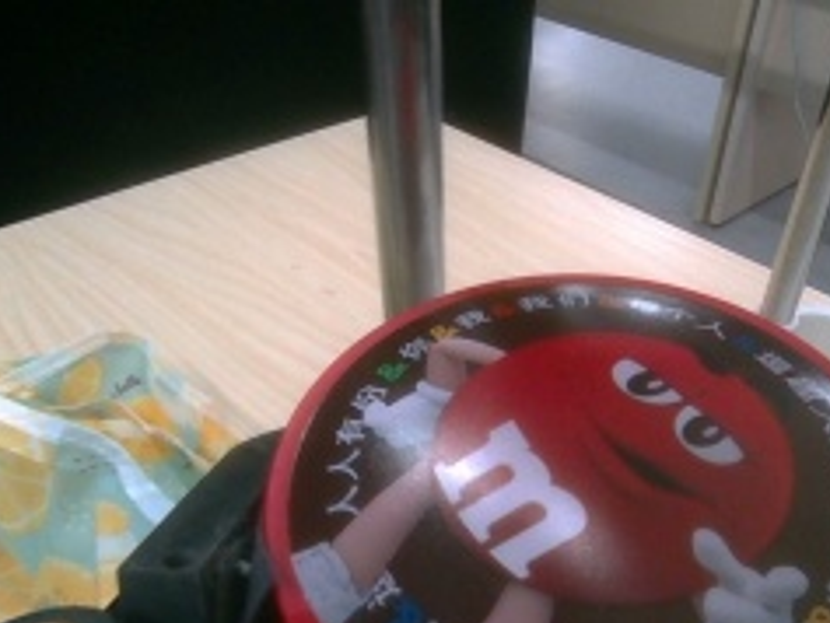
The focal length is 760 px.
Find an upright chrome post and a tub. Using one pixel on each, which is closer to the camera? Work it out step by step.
Upright chrome post: at (404, 148), depth: about 12.2 cm
Tub: at (600, 540), depth: about 7.3 cm
Comparison: 7.3 < 12.2
Closer to the camera: tub
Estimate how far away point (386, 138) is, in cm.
12.1
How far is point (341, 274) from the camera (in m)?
0.43
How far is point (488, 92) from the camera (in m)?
1.41
